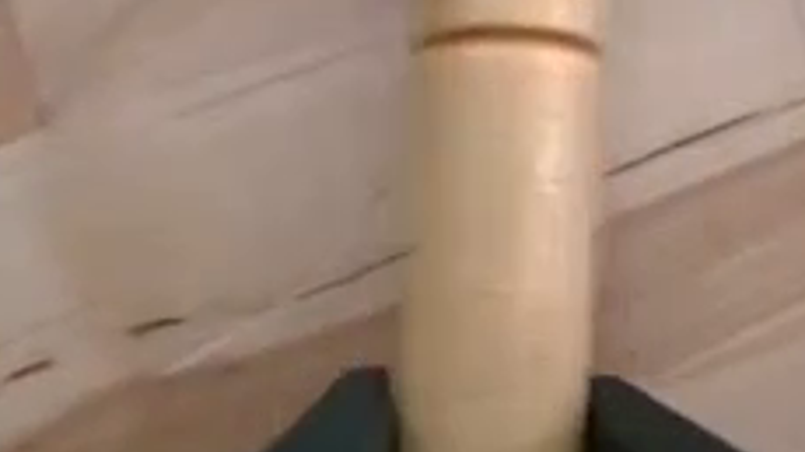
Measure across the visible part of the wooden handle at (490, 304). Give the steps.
True span: about 1.5 cm
Edges: (403, 301), (588, 308)
Span in the image = sqrt((588 - 403)^2 + (308 - 301)^2) = 185 px
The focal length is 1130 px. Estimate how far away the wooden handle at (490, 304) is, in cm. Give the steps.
Depth = focal length * true span / span in the image = 1130 * 1.5 / 185 = 9.2 cm
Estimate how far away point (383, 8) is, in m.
0.100
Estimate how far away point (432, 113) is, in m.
0.094
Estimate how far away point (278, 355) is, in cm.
9.9
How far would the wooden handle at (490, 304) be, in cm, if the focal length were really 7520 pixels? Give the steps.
Depth = focal length * true span / span in the image = 7520 * 1.5 / 185 = 61.0 cm
